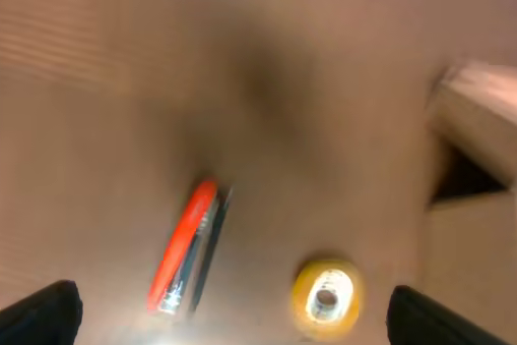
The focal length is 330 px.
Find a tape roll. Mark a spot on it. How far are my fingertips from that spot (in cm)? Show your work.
Where the fingertips would meet: pixel (227, 301), depth ≈ 9.5 cm
Tape roll: pixel (328, 289), depth ≈ 28.7 cm
Ahead = object depth - fingertip depth = 28.7 - 9.5 = 19.2 cm
Right of the fingertips ≈ 8.6 cm
Down from the fingertips ≈ 5.8 cm
Distance = √(ahead² + right² + down²) = √(19.2² + 8.6² + 5.8²) = 21.8 cm
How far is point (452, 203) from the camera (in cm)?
27.4
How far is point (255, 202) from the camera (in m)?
0.300
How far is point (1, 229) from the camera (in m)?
0.281
